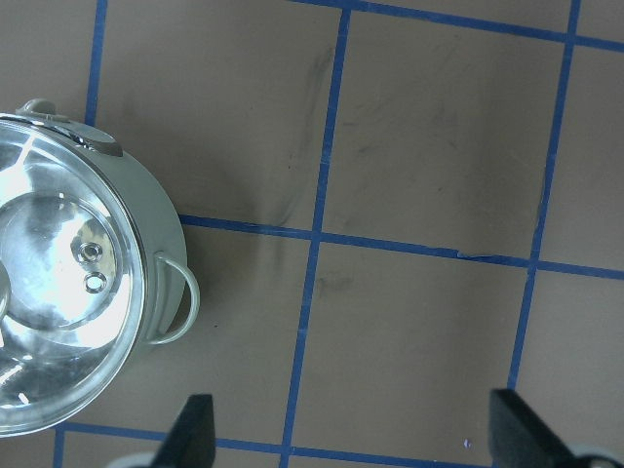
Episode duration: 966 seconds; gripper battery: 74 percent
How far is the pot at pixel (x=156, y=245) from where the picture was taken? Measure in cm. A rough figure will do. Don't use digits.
Thirty-six centimetres.
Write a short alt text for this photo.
A light-coloured pot with a glass lid sits on a brownish-grey surface marked with a grid of blue lines.
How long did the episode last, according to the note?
The episode lasted 966 seconds.
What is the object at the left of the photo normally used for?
Cooking food
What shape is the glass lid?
Round
